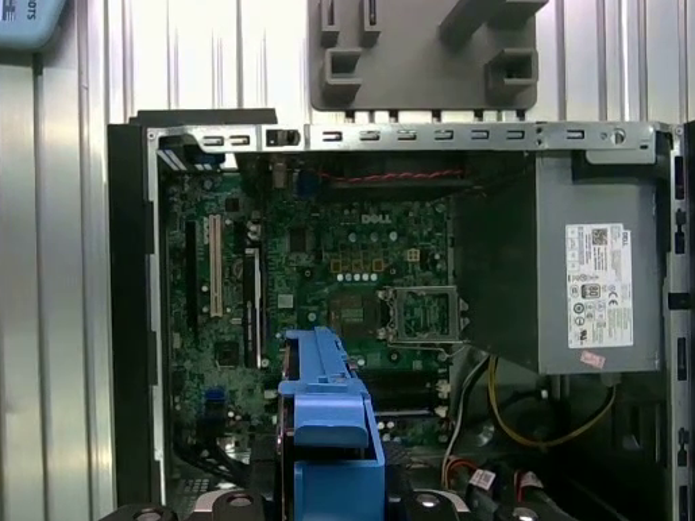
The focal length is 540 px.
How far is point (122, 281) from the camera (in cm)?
30.5
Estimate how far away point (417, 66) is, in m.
0.482
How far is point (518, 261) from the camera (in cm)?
35.7
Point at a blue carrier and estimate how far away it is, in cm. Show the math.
Pixel: (325, 470)
Edge pixels: (295, 456), (382, 450)
Span in the image = sqrt((382 - 295)^2 + (456 - 450)^2) = 87 px
Actual span: about 2.1 cm
Depth = focal length * actual span / span in the image = 540 * 2.1 / 87 = 13.0 cm
